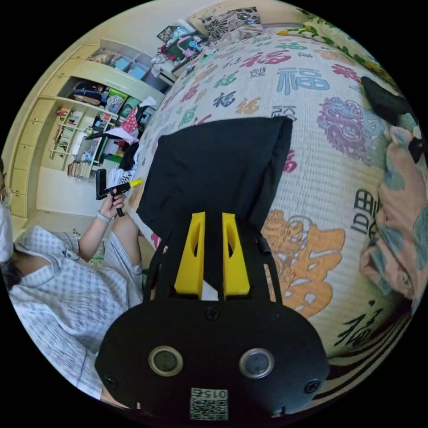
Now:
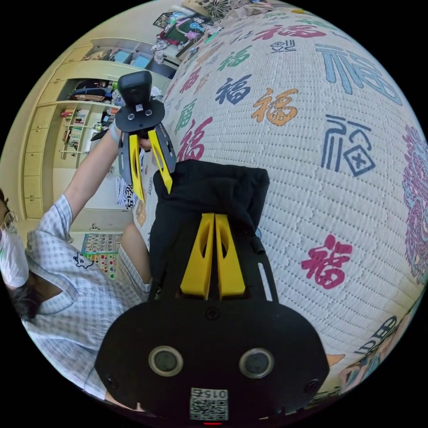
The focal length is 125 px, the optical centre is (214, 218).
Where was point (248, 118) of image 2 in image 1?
[234, 113]
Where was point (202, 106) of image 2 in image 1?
[202, 109]
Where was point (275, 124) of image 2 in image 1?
[248, 114]
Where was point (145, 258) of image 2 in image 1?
[134, 243]
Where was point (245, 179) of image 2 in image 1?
[233, 137]
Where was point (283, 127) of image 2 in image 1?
[251, 115]
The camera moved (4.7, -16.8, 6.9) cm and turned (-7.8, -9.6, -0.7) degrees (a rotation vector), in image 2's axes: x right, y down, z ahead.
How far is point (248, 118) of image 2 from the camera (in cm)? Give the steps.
In image 1: (234, 113)
Lens distortion: too large to triangulate
Depth by eye ≈ 14.5 cm
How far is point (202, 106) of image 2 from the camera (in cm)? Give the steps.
In image 1: (202, 109)
Lens distortion: too large to triangulate
Depth by eye ≈ 22.4 cm
